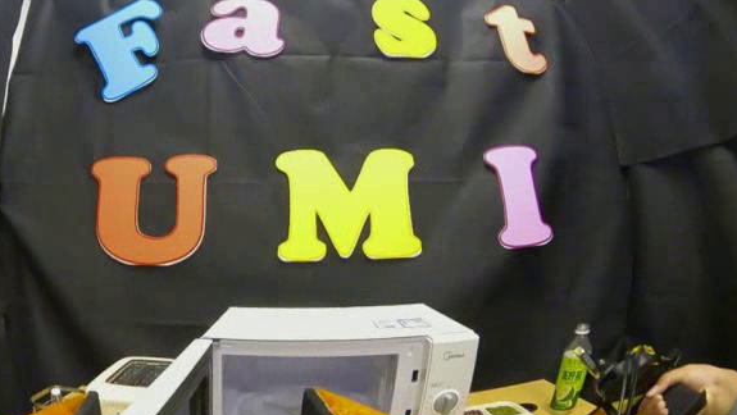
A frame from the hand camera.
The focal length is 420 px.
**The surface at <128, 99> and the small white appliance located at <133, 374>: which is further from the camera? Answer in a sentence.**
Between the surface at <128, 99> and the small white appliance located at <133, 374>, the one lying at greater depth is the surface at <128, 99>.

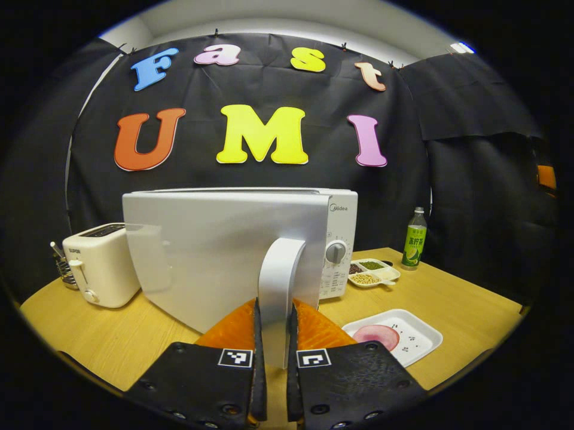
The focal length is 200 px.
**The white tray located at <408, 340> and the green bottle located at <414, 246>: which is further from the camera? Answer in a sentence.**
Between the white tray located at <408, 340> and the green bottle located at <414, 246>, the one lying at greater depth is the green bottle.

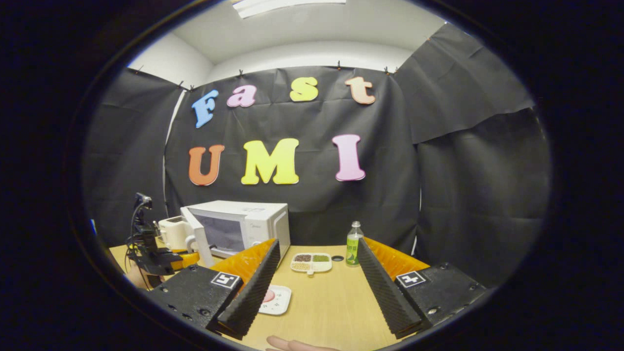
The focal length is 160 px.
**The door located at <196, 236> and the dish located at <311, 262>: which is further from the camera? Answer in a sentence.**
Between the door located at <196, 236> and the dish located at <311, 262>, the one lying at greater depth is the dish.

